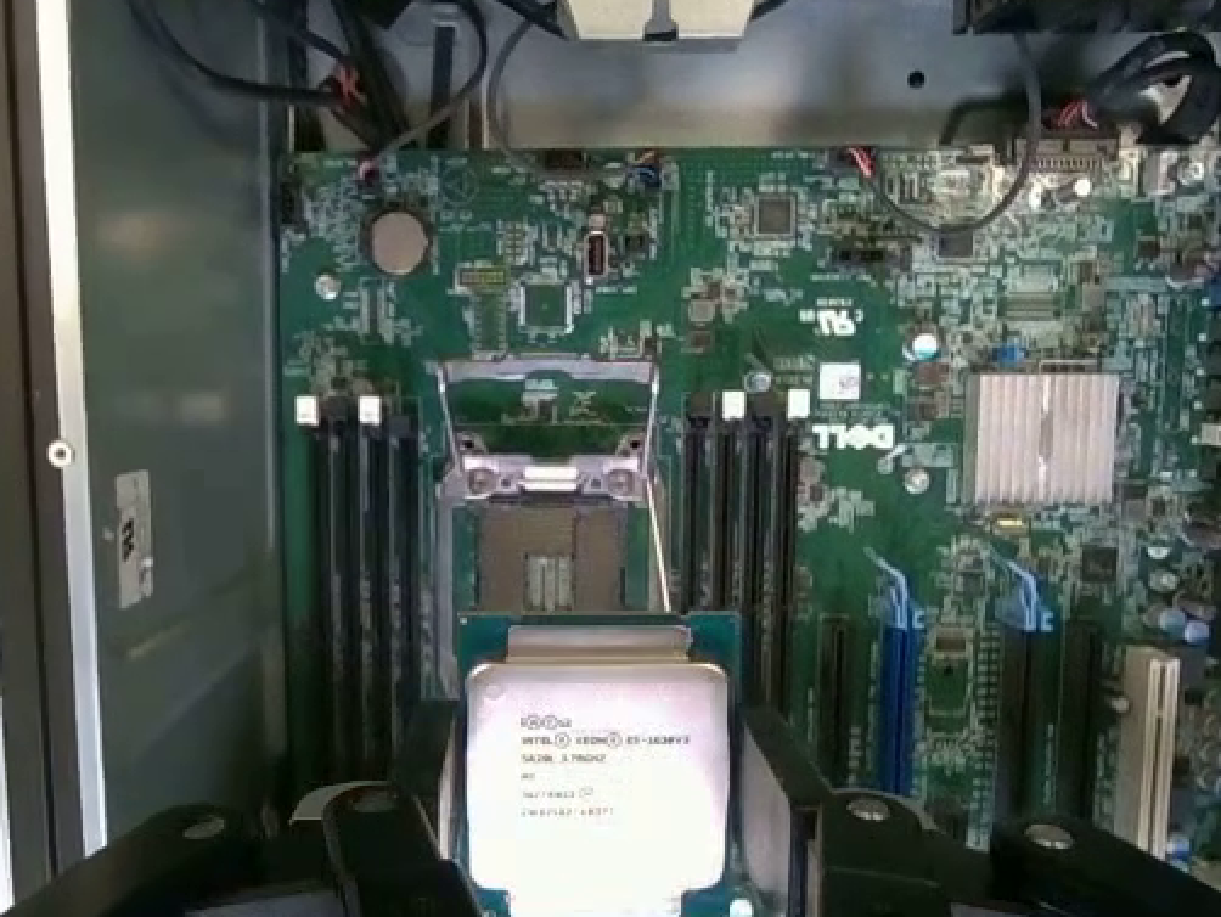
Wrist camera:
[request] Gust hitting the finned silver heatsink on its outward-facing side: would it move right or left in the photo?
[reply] Left.
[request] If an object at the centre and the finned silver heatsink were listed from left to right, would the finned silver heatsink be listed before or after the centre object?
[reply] After.
